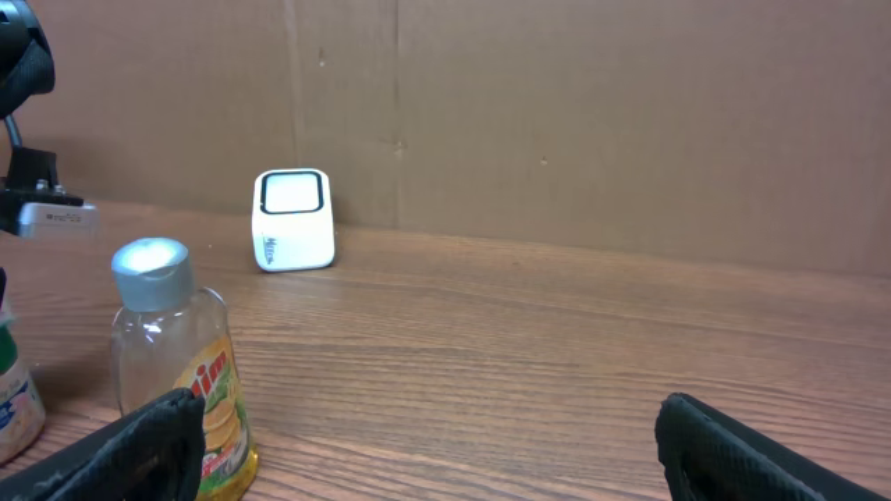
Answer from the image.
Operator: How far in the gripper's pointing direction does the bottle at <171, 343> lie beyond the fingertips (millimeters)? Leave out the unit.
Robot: 103
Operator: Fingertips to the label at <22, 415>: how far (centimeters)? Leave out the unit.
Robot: 34.7
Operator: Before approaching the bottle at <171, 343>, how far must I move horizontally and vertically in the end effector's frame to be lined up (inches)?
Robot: left by 5.1, then down by 2.3
